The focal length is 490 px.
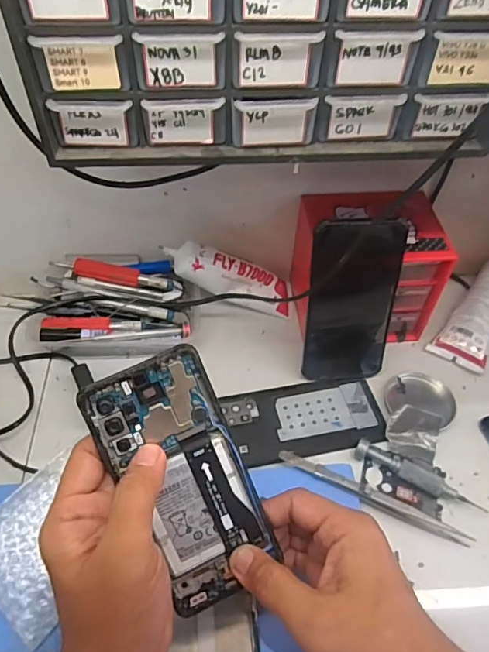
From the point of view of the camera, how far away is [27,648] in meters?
0.329

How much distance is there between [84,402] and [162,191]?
26.1 centimetres

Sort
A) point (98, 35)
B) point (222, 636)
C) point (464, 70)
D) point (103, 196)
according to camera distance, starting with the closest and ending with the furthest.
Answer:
1. point (98, 35)
2. point (464, 70)
3. point (222, 636)
4. point (103, 196)

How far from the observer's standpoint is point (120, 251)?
522 mm

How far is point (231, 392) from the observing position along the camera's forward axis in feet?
1.550

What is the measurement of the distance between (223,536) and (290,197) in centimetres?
32.3

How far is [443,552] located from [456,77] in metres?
0.338

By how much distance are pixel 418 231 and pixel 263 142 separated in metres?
0.207

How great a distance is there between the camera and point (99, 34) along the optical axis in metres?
0.258

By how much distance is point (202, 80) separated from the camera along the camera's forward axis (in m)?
0.280

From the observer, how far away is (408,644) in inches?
10.39

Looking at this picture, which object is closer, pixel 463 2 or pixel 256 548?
pixel 463 2

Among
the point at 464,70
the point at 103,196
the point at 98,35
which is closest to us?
the point at 98,35

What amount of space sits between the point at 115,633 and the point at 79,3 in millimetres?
314

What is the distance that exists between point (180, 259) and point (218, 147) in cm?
18.7

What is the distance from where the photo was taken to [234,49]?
0.271m

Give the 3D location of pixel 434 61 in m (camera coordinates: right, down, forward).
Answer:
(0.110, -0.154, 0.283)

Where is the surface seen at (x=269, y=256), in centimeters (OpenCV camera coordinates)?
(2.8, -7.8, 54.9)

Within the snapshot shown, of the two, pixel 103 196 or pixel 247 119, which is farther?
pixel 103 196

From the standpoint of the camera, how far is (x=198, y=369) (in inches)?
11.50

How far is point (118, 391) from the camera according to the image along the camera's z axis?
11.11 inches

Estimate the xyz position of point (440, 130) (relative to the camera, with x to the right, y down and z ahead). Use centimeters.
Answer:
(12.8, -12.8, 31.9)

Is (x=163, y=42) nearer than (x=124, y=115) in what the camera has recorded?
Yes
